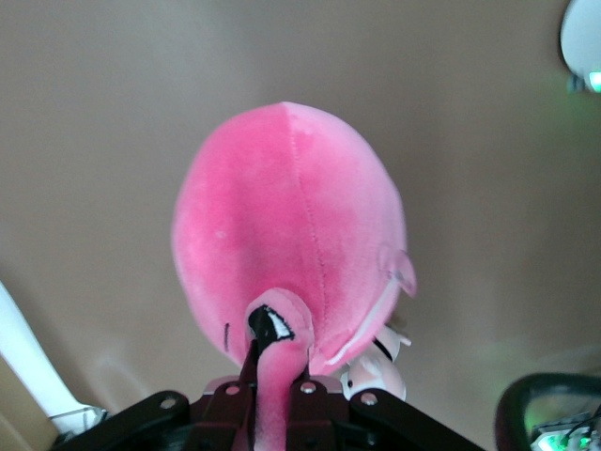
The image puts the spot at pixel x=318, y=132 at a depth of 0.201 m.
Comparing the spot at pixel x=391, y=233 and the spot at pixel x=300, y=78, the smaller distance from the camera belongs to the spot at pixel x=391, y=233.
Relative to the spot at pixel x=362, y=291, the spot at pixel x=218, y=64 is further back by 0.337 m.
